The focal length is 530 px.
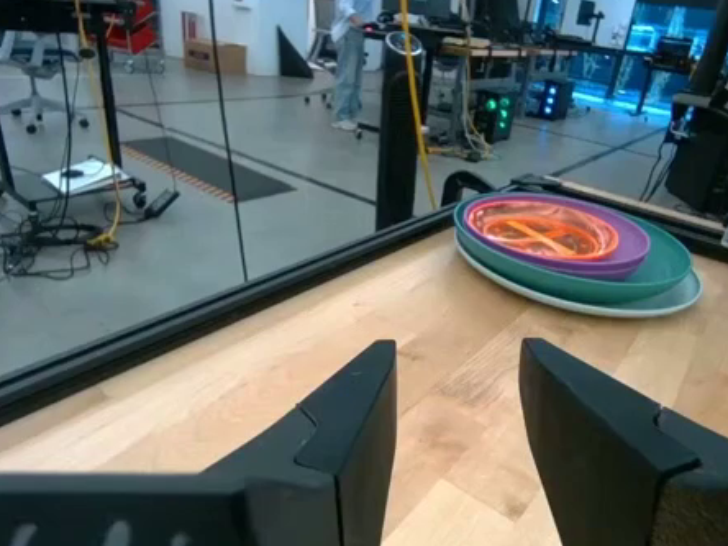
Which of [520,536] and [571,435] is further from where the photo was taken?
[520,536]

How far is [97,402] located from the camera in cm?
34.1

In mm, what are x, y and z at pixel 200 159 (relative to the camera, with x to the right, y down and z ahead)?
(-1184, -826, 3989)

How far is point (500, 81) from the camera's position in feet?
15.922

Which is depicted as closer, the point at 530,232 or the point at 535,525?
the point at 535,525

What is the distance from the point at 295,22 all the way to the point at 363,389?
6.975m

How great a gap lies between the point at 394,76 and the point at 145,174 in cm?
239.2

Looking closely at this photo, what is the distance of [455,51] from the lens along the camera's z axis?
177.42 inches

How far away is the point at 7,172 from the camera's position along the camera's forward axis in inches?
111.69

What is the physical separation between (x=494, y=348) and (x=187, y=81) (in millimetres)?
6439

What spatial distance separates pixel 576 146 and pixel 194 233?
143.46 inches

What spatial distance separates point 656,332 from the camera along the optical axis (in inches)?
18.25

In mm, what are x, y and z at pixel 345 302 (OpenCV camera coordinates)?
(-16, 26, 475)

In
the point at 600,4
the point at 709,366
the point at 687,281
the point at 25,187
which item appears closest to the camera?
the point at 709,366

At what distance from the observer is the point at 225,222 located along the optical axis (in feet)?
9.835

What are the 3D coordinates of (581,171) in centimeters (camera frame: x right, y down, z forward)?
(174.9, -81.7, 414.5)

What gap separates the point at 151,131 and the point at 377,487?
4.860 m

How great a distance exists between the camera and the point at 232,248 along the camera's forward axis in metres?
2.699

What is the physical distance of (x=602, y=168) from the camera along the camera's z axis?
13.939ft

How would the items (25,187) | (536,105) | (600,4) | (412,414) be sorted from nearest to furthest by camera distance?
(412,414)
(25,187)
(600,4)
(536,105)

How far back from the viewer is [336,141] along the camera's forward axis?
4.799 meters

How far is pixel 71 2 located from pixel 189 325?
2607mm
